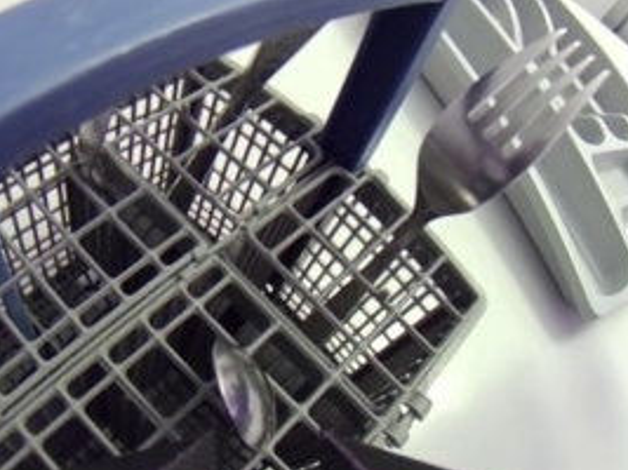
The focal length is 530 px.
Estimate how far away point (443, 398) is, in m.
0.293
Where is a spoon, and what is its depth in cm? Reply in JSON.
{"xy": [236, 393], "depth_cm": 13.4}
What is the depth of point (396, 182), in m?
0.352
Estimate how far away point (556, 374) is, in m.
0.324
